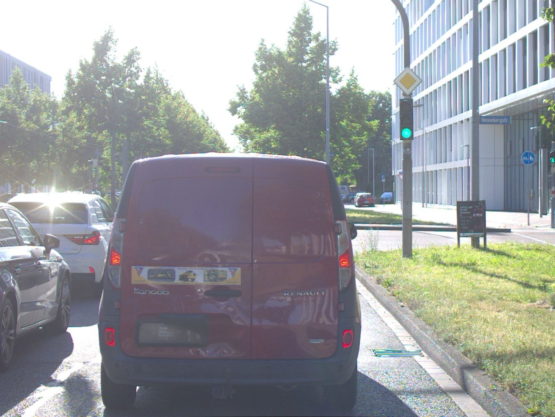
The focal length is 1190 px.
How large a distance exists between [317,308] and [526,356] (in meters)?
3.02

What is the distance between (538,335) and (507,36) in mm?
66415

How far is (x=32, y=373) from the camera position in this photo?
32.0 feet

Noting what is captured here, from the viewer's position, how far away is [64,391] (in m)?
8.92

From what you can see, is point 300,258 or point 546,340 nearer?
point 300,258

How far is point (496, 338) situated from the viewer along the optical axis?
11.0 m

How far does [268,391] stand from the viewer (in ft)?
24.8

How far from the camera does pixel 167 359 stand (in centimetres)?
761

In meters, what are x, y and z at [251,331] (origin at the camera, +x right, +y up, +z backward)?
(-0.17, -0.78, -7.57)

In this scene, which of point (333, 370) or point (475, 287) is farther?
point (475, 287)

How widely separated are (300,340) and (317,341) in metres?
0.12

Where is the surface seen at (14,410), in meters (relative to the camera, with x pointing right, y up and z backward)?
(-1.78, -1.36, -8.09)

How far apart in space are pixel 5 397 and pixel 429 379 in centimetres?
345

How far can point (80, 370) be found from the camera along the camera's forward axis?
10.0 meters

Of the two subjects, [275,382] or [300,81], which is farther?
[300,81]

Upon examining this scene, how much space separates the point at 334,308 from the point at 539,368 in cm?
247

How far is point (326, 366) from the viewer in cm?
756

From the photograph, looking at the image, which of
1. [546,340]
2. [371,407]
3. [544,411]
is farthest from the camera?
[546,340]

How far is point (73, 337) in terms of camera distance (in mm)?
12187

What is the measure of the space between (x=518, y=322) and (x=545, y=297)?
3.10 meters

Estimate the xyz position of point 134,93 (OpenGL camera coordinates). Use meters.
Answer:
(-8.21, 6.53, -68.39)

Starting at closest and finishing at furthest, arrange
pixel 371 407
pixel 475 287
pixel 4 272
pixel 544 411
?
pixel 544 411
pixel 371 407
pixel 4 272
pixel 475 287

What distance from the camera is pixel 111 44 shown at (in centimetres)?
6898
